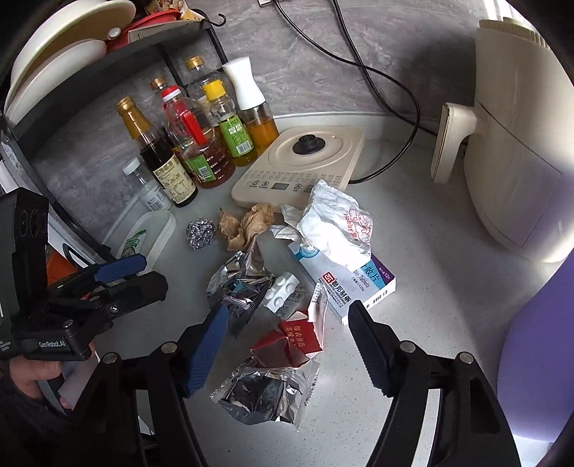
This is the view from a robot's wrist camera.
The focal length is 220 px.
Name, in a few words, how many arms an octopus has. Eight arms.
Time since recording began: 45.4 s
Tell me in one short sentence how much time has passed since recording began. 45.4 s have passed since recording began.
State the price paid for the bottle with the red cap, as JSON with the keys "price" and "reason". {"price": null, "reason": "I can't tell what was paid for it from a photo."}
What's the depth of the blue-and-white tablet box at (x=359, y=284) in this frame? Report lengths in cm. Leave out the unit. 19.4
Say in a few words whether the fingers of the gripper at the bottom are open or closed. They are open.
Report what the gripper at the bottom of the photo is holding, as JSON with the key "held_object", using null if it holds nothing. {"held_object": null}
